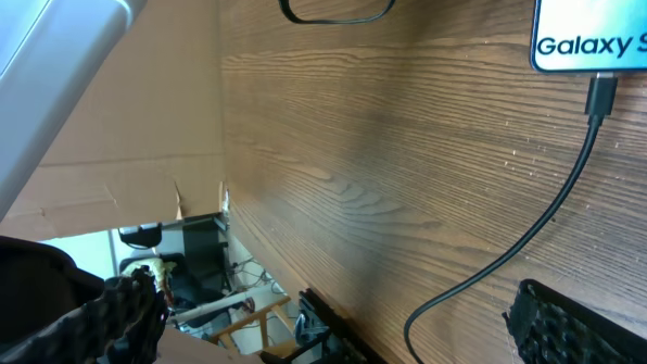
**to point at the phone seen at (613, 20) how must the gripper move in left right and up down
(Unit: m)**
Right: 0.139 m, up: 0.065 m

**0.3 m forward along the gripper axis — would that still leave it short of the phone seen at (613, 20)? (Y/N)**
N

